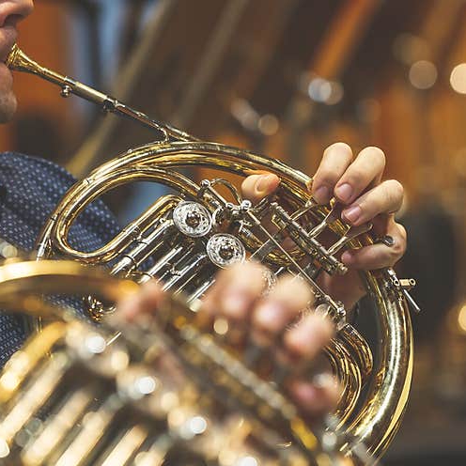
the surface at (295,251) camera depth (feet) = 5
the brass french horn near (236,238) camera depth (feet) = 5
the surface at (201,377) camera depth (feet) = 4
